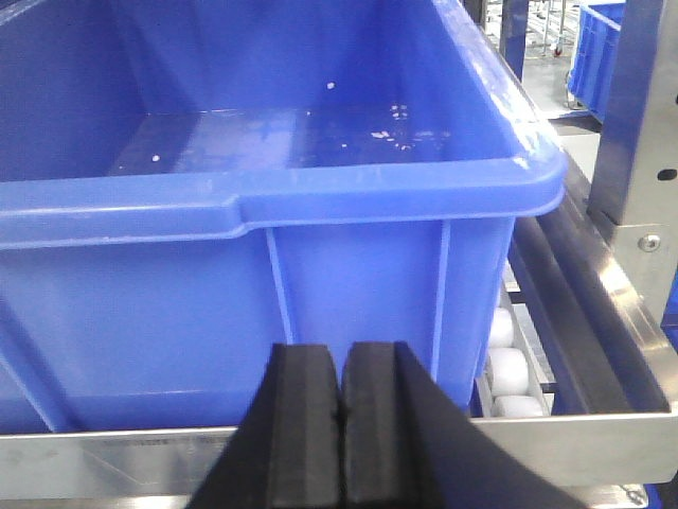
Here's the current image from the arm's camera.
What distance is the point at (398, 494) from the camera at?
roughly 0.073 metres

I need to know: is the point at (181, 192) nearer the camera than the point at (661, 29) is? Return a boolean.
true

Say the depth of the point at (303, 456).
roughly 0.078 metres

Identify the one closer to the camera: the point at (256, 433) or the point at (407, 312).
the point at (256, 433)

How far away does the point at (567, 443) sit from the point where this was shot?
roughly 0.275 metres

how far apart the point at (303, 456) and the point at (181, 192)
roughly 0.128 metres

